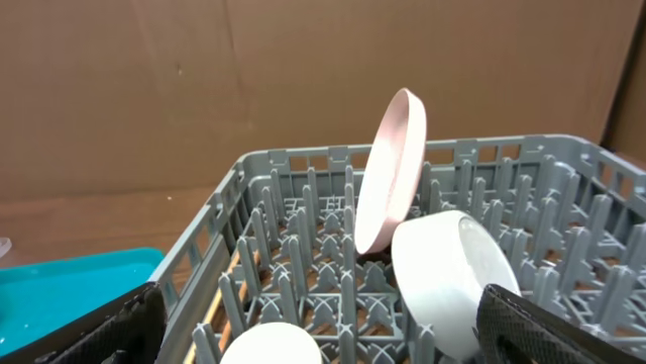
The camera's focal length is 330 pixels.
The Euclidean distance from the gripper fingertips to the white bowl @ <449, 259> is sixteen centimetres.
